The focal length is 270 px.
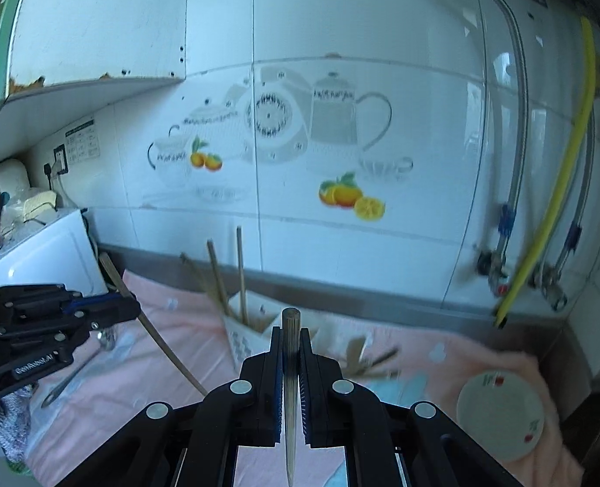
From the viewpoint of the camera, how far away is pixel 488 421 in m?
0.283

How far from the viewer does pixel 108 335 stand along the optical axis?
16.38 inches

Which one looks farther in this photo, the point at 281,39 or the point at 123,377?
the point at 123,377

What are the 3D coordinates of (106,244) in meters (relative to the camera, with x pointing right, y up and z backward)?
(-0.530, 0.009, -0.597)

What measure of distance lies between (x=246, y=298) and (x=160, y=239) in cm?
28.0

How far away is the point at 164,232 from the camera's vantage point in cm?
51.5

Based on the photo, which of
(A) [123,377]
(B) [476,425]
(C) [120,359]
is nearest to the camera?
(B) [476,425]

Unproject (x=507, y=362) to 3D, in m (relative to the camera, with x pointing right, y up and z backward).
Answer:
(0.386, -0.204, -0.344)

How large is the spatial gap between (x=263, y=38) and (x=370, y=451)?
439 mm

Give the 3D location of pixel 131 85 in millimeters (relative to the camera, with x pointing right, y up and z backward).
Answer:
(-242, 244, -287)

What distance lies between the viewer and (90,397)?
0.304 meters

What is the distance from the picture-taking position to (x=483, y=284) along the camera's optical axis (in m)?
0.372

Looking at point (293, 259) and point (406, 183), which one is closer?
point (406, 183)

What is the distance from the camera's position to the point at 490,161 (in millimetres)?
295

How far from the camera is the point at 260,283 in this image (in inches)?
18.49

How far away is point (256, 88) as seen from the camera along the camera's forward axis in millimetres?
344

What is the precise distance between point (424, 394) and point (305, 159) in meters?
0.422

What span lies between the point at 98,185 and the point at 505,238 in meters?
0.826

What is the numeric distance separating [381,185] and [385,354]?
283mm

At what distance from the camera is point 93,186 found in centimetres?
52.0

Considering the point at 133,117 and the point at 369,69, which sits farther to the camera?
the point at 133,117

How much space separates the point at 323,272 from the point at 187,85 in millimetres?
396

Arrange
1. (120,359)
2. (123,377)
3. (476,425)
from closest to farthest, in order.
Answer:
(476,425) < (123,377) < (120,359)
